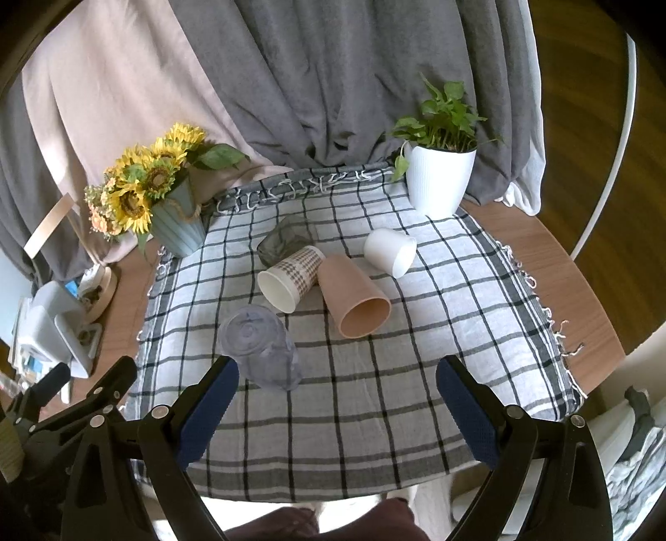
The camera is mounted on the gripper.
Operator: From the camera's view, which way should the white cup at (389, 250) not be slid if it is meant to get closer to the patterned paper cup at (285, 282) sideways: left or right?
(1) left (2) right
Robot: (2)
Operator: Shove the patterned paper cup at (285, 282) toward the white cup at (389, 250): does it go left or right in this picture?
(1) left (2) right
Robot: (2)
